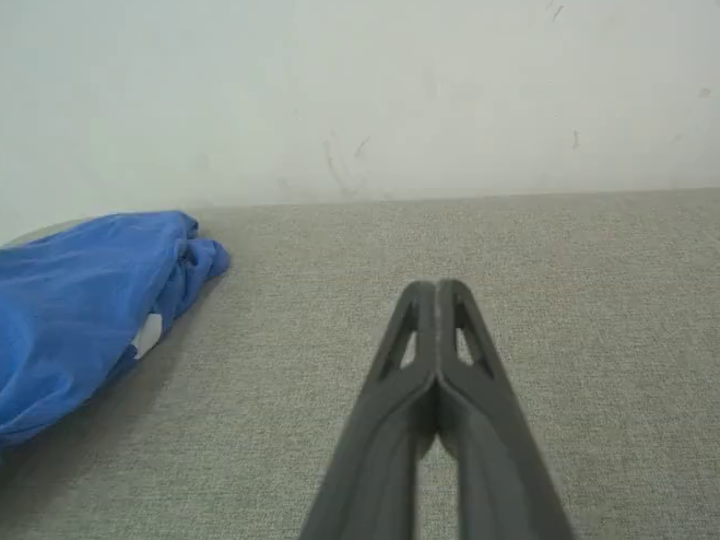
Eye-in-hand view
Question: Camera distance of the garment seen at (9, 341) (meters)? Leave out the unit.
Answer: 0.279

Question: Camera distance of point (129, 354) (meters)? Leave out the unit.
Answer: 0.315

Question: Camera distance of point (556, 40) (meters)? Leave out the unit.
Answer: 0.471

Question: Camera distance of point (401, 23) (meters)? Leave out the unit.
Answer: 0.487

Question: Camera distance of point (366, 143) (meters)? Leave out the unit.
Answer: 0.572

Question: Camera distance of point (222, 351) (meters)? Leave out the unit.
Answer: 0.325

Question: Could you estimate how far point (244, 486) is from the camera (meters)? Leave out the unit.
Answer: 0.253

